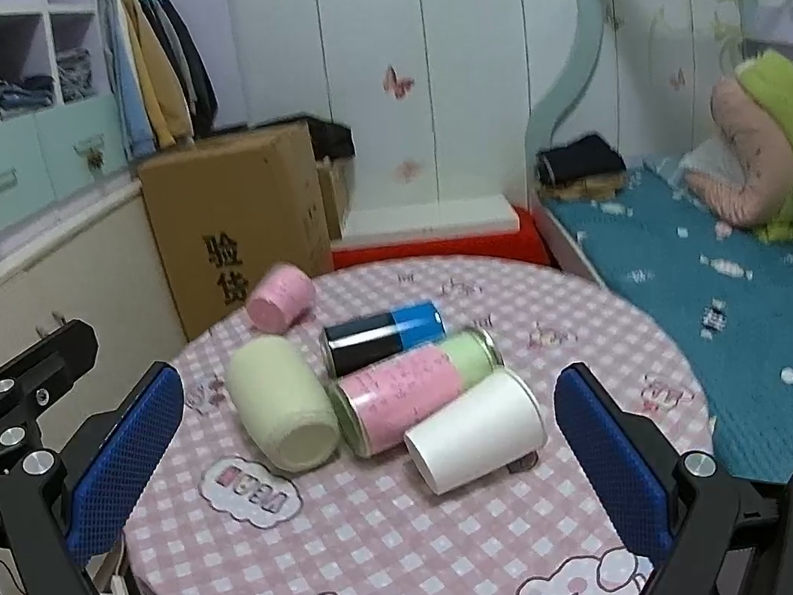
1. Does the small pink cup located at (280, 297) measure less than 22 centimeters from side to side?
yep
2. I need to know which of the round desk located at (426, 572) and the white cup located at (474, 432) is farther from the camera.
The white cup is further away.
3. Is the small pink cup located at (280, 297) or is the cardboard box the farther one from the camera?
The cardboard box, it's more distant.
